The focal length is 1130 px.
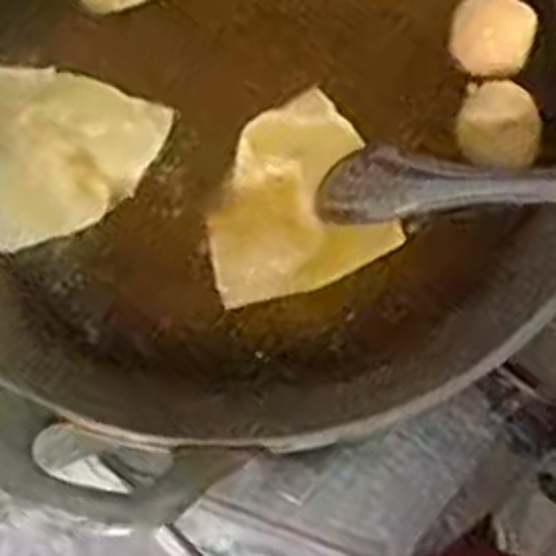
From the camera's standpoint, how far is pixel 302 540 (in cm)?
81.1

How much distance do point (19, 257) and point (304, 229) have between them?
0.164 metres

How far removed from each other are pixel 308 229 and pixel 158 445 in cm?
16.1

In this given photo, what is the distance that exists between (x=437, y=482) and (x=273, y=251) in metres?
0.252

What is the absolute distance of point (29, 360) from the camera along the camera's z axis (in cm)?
64.5

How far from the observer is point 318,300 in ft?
2.159

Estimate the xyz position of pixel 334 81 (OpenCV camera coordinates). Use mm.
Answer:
(36, -122, 705)

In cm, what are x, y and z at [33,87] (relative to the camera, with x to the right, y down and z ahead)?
(-14.5, -11.3, 69.4)

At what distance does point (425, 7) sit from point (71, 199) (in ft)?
0.810

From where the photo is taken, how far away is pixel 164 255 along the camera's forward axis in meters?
0.670

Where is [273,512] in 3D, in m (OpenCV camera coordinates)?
(-0.003, 0.170, 0.816)

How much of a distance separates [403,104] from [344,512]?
0.304m

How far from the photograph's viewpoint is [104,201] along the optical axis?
0.677 meters

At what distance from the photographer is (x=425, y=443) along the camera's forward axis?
819 mm

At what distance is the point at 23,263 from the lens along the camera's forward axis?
666 mm

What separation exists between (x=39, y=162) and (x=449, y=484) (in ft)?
1.206

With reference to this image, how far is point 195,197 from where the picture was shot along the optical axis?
67.8 centimetres

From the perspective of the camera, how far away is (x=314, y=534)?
0.811m
